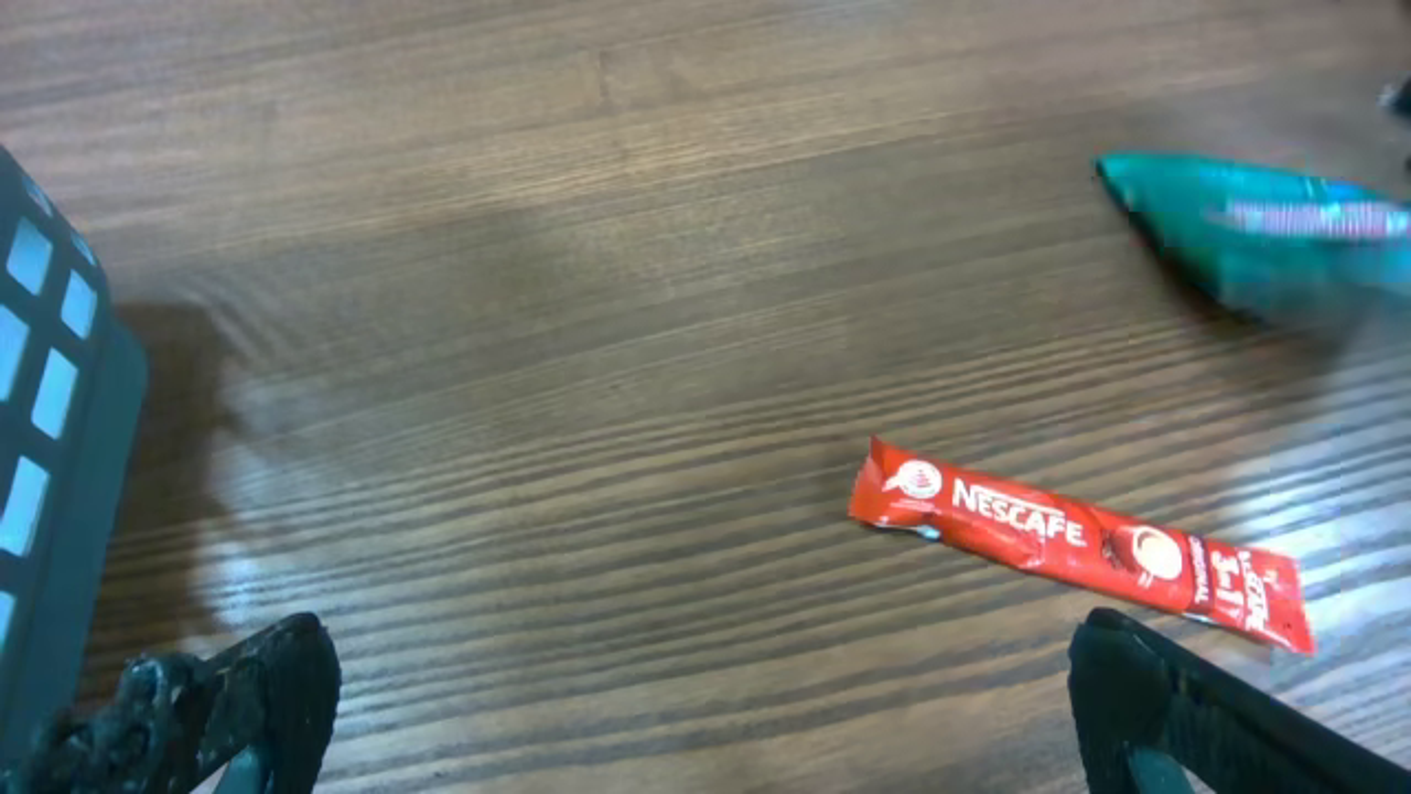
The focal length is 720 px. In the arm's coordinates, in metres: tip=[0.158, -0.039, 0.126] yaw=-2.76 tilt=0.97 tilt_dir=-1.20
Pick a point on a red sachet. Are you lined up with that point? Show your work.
Red sachet: pixel (1046, 532)
Spot straight below the gripper: (693, 733)
Gap right in the image ≈ 0.120 m
Gap up in the image ≈ 0.063 m
Image right, in the arm's axes = (cos(yaw), sin(yaw)) = (cos(-2.76), sin(-2.76)) = (-0.928, -0.372)
Image up, in the arm's axes = (-sin(yaw), cos(yaw)) = (0.372, -0.928)
Move = gap right × image right + gap up × image up = 0.120 × (-0.928, -0.372) + 0.063 × (0.372, -0.928) = (-0.088, -0.103) m
New position = tip + move = (0.158, -0.039) + (-0.088, -0.103) = (0.070, -0.142) m
Distance to move = √((-0.088)² + (-0.103)²) = 0.135 m
Lined up (within 0.02 m)? 0.135 ≥ 0.02, so no
